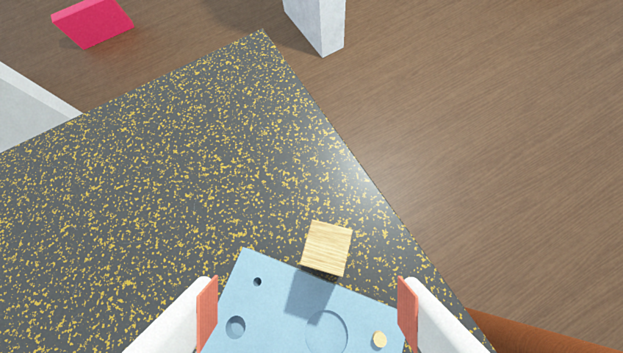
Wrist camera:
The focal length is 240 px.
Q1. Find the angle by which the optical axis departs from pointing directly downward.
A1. 22°

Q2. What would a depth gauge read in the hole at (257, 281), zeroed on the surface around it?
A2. 16 millimeters

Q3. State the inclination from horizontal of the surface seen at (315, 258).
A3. 0°

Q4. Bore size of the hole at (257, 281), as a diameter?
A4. 9 millimeters

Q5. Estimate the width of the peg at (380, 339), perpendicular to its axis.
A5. 11 millimeters

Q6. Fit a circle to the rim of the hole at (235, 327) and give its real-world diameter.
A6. 20 millimeters

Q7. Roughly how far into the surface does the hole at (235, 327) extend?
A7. 14 millimeters

